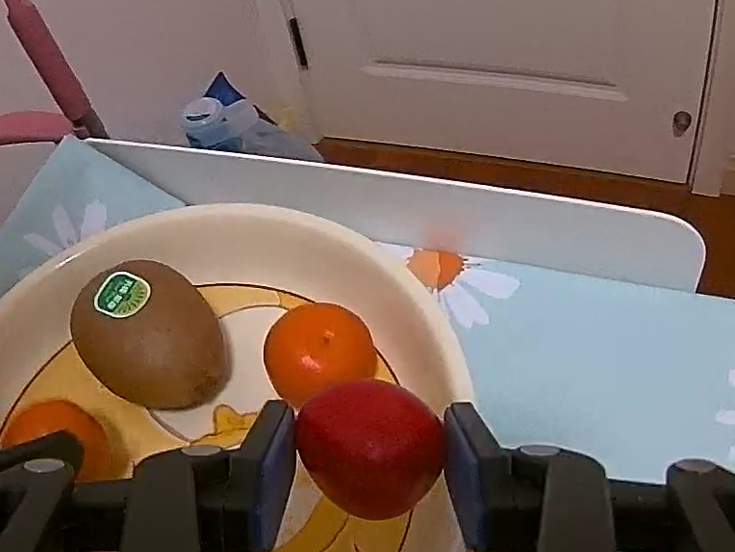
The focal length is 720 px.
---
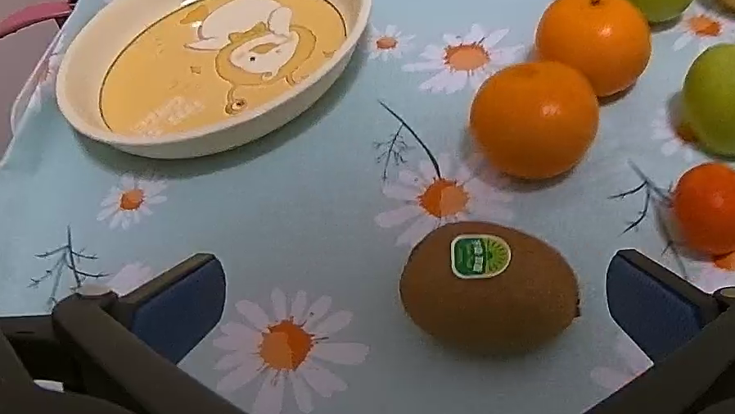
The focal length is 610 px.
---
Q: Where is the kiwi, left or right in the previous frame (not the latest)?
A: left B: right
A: A
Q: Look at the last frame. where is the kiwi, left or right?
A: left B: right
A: B
